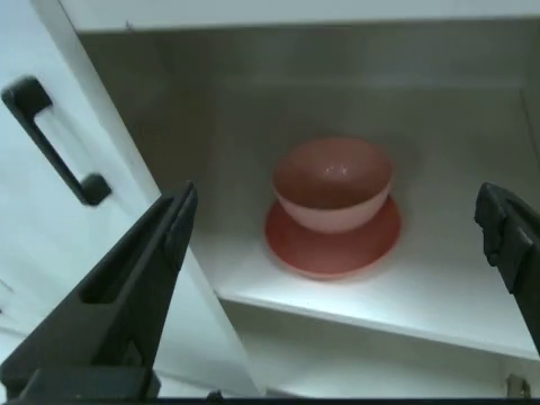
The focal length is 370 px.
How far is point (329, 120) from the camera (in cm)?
60.0
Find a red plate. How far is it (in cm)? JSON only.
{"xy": [335, 243], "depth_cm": 41.5}
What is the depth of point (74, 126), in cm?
24.7
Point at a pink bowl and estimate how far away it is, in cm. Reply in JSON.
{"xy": [333, 179], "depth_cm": 47.9}
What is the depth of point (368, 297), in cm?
38.1
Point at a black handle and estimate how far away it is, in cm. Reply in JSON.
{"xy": [33, 100], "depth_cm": 23.1}
